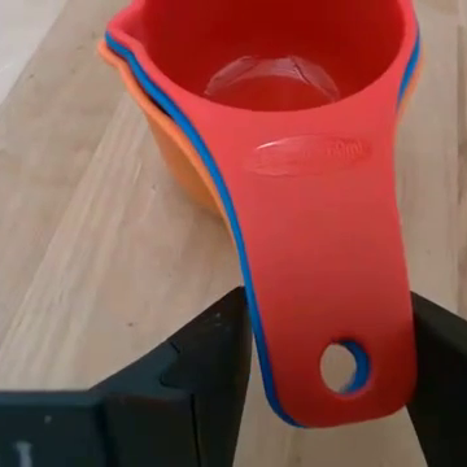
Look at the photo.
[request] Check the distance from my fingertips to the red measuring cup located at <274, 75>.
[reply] Distance from the claw tips to the red measuring cup located at <274, 75> is estimated at 9.2 centimeters.
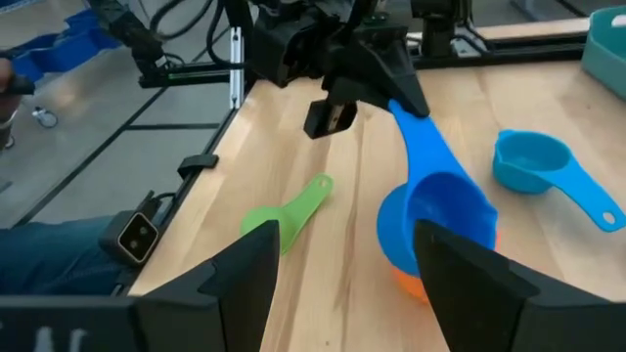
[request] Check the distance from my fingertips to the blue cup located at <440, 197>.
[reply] Distance from the claw tips to the blue cup located at <440, 197> is estimated at 15.3 centimeters.
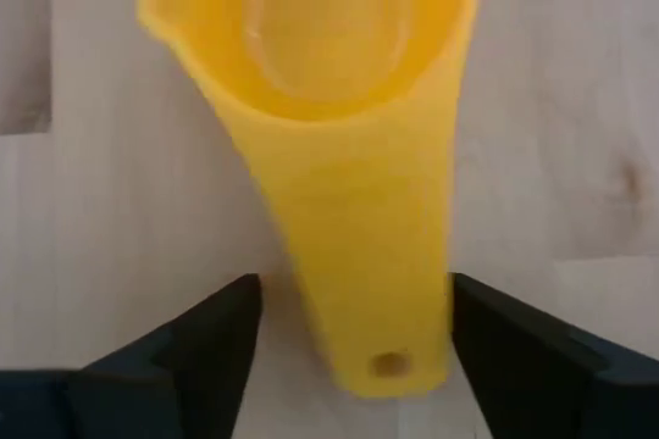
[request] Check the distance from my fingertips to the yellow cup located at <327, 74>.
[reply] Distance from the claw tips to the yellow cup located at <327, 74> is estimated at 5.8 centimeters.
